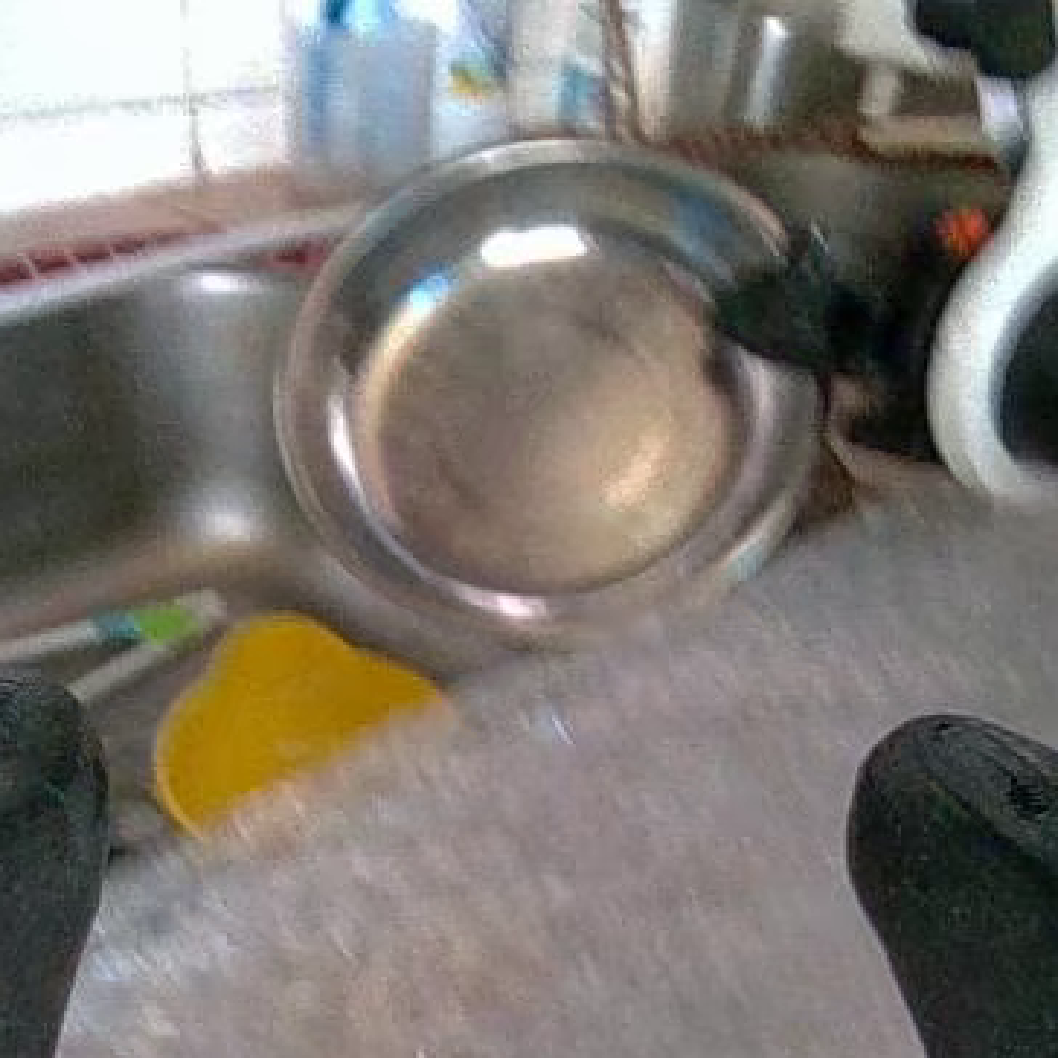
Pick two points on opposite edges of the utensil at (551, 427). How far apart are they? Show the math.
Actual span ~ 15.1 cm
Edge pixels: (488, 153), (597, 623)
Apparent span = sqrt((597 - 488)**2 + (623 - 153)**2) = 482 px
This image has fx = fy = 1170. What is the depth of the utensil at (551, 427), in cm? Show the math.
Distance from the camera = focal length * actual span / apparent span = 1170 * 15.1 / 482 = 36.7 cm
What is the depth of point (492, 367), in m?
0.374
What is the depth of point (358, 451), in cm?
37.1
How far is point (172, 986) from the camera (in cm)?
16.9
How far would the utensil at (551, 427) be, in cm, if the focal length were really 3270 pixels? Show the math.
Distance from the camera = focal length * actual span / apparent span = 3270 * 15.1 / 482 = 102.4 cm
